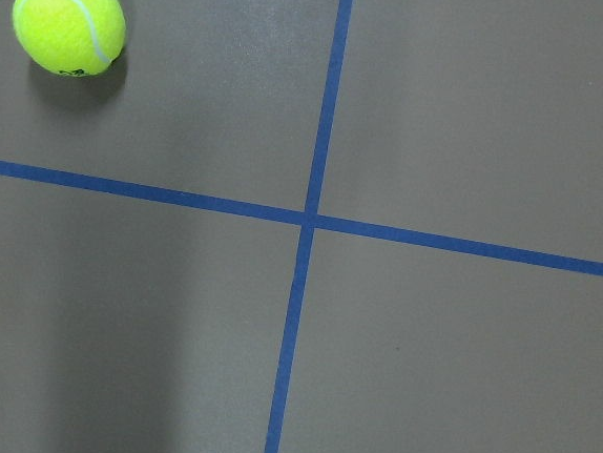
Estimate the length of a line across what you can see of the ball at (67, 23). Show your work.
Actual span ≈ 6.9 cm
Edge pixels: (12, 23), (125, 23)
Span in the image = 125 - 12 = 113 px
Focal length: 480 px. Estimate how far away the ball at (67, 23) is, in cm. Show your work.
Depth = focal length * actual span / span in the image = 480 * 6.9 / 113 = 29.3 cm
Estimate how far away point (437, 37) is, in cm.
37.4
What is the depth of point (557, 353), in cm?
37.5
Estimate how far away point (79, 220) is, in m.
0.353
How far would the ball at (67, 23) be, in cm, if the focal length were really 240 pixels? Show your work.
Depth = focal length * actual span / span in the image = 240 * 6.9 / 113 = 14.7 cm
